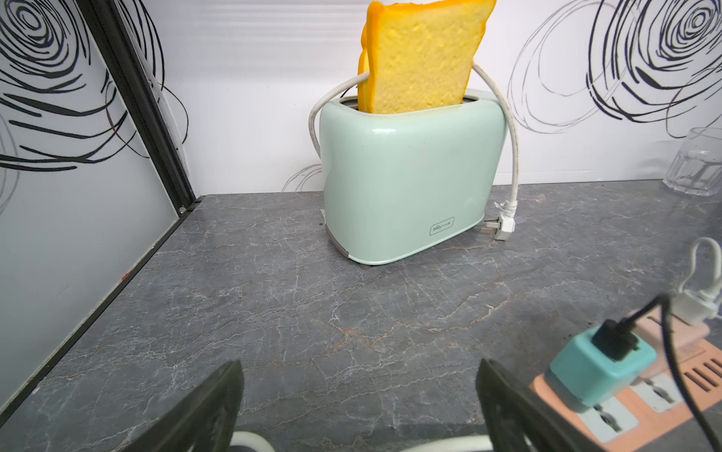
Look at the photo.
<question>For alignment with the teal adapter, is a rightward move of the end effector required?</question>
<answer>yes</answer>
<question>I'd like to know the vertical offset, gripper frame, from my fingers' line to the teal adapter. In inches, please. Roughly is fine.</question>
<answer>2 inches down</answer>
